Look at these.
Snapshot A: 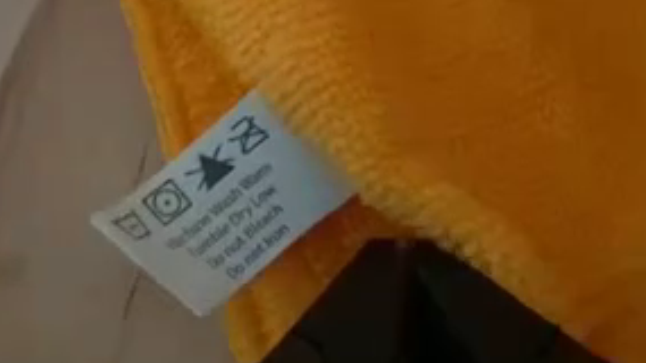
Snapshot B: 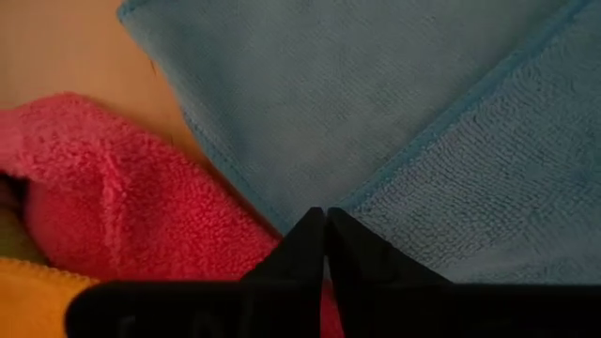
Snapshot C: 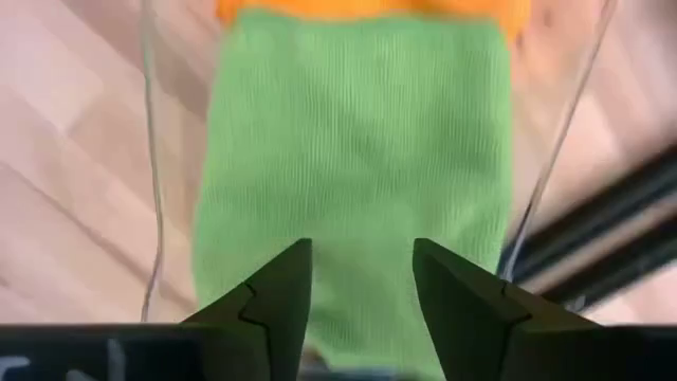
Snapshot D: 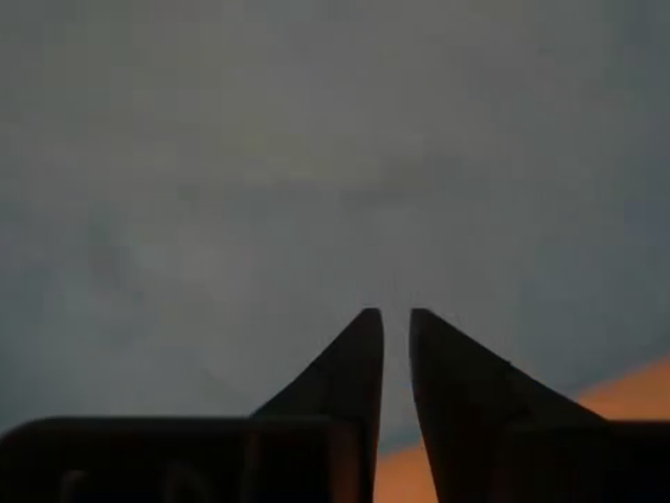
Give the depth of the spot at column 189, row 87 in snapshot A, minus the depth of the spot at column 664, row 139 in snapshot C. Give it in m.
-0.123 meters
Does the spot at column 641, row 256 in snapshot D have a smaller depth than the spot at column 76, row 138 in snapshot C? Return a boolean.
true
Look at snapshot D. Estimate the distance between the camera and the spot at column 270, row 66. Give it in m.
0.170 meters
